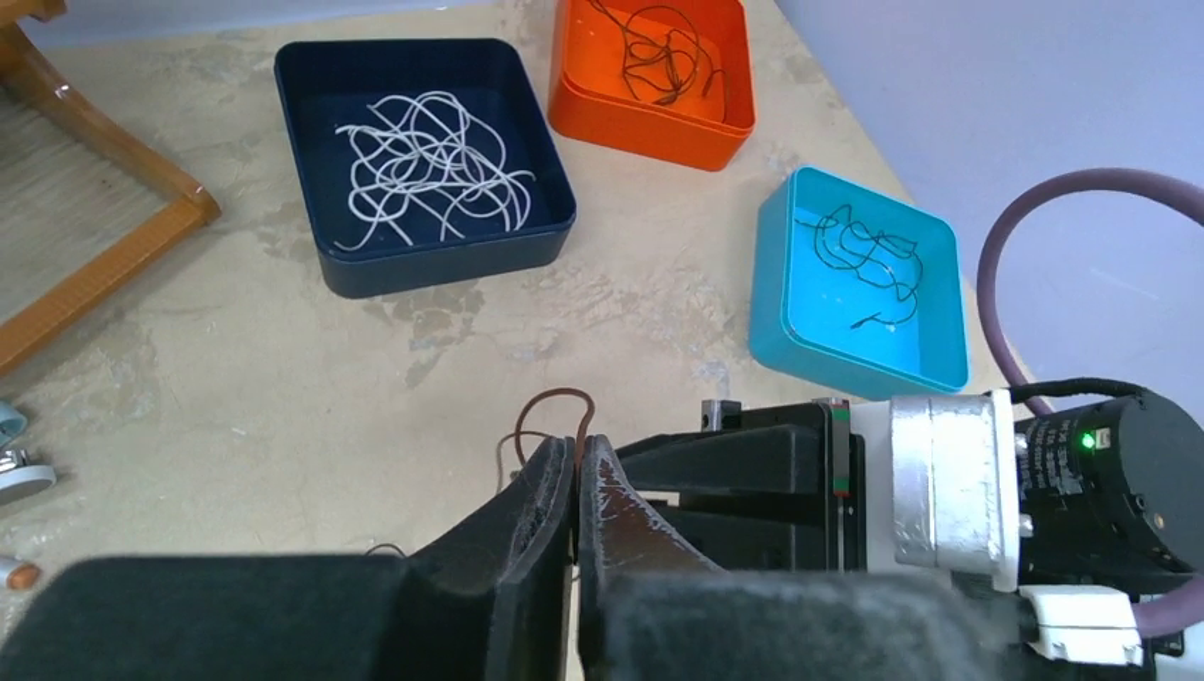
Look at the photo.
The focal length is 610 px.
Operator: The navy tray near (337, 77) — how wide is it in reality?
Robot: about 19.3cm
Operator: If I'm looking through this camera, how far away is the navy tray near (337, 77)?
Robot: about 47.5cm
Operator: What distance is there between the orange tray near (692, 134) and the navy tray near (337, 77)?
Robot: about 29.8cm
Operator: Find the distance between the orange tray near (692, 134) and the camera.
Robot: about 54.8cm
